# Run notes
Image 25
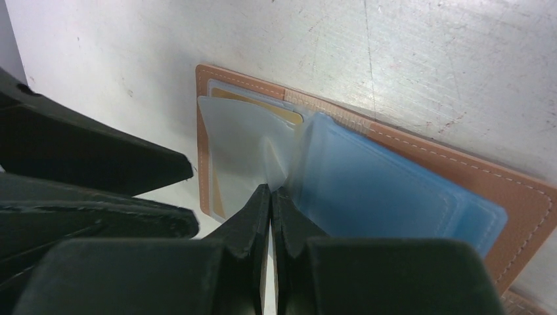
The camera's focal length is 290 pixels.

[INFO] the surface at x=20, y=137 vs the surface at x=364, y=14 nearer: surface at x=364, y=14
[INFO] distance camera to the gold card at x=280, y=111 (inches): 5.2
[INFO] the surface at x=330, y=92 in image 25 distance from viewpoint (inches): 4.6
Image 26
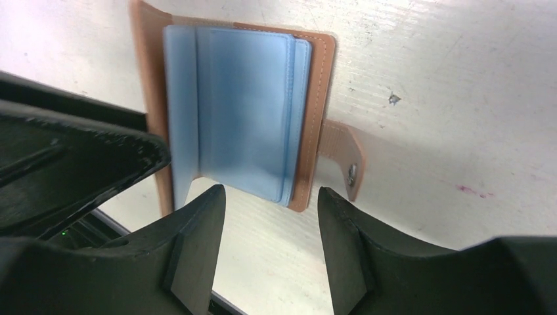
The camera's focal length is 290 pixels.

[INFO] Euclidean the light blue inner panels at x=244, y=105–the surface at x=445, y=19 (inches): 3.8
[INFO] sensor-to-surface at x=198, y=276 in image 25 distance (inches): 1.2
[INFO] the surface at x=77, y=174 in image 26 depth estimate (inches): 4.0
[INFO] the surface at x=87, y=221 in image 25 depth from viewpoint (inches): 3.9
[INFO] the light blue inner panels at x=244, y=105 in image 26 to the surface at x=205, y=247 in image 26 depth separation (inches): 1.8
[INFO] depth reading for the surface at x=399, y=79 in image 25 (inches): 3.9
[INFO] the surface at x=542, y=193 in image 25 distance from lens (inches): 3.3
